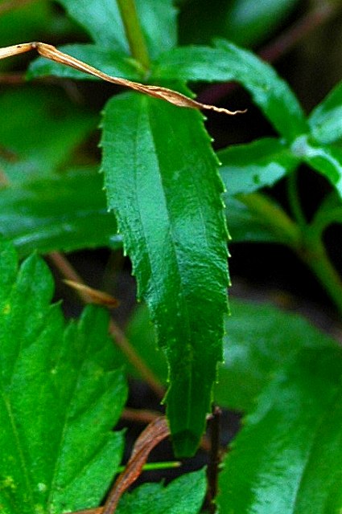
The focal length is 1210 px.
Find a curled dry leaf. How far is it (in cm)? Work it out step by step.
Position in the image: (93, 295)
Endpoints: (63, 280), (117, 305)
Apparent size = √((117 − 63)² + (305 − 280)²) = 60 px
Real size ≈ 1.0 cm
Distance from the camera = focal length × real size ÷ apparent size = 1210 × 1.0 ÷ 60 = 20.2 cm
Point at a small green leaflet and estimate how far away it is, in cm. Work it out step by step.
Position in the image: (172, 241)
Endpoints: (143, 96), (195, 450)
Apparent size = √((195 − 143)² + (450 − 96)²) = 358 px
Real size ≈ 5.7 cm
Distance from the camera = focal length × real size ÷ apparent size = 1210 × 5.7 ÷ 358 = 19.3 cm
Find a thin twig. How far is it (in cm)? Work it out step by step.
Position in the image: (113, 325)
Endpoints: (53, 251), (162, 396)
Apparent size = √((162 − 53)² + (396 − 251)²) = 181 px
Real size ≈ 3.9 cm
Distance from the camera = focal length × real size ÷ apparent size = 1210 × 3.9 ÷ 181 = 26.1 cm
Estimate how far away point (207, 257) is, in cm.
19.0
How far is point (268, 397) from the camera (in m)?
0.225
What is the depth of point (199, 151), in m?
0.197
